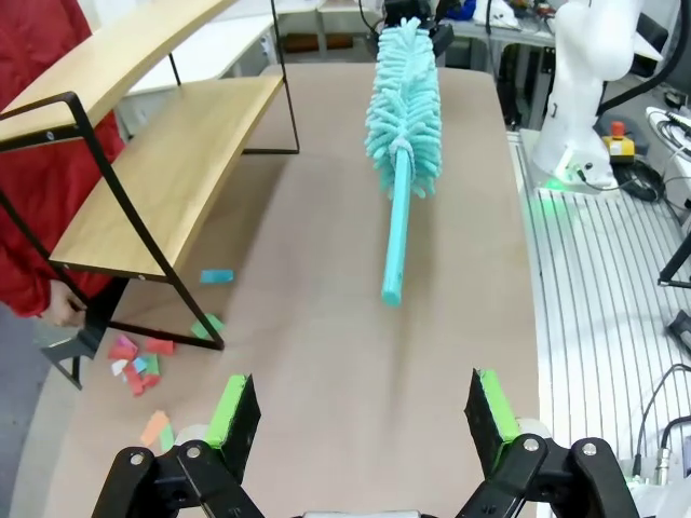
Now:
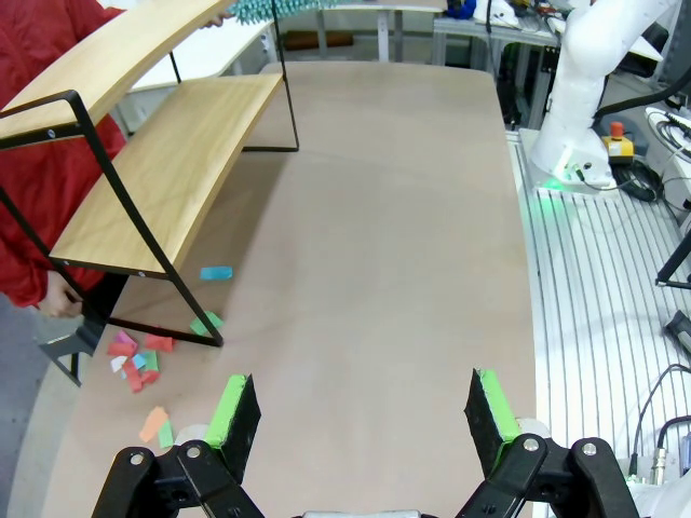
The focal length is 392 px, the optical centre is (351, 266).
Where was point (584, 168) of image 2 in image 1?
[585, 169]
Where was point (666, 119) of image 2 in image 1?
[667, 118]
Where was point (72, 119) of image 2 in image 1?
[71, 121]
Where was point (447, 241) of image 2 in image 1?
[449, 242]
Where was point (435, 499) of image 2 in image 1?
[435, 499]
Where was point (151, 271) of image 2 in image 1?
[151, 274]
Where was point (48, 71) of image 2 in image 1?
[47, 73]
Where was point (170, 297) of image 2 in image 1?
[170, 301]
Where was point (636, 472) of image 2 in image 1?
[640, 472]
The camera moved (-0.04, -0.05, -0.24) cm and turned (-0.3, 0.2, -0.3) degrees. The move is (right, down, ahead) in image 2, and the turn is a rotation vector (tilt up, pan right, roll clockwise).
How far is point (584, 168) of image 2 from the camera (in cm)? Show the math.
Match in image 1: (585, 169)
Lens distortion: too large to triangulate
Depth by eye ≈ 79.3 cm
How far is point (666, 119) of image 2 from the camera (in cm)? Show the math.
Match in image 1: (667, 118)
Lens distortion: too large to triangulate
Depth by eye ≈ 83.6 cm
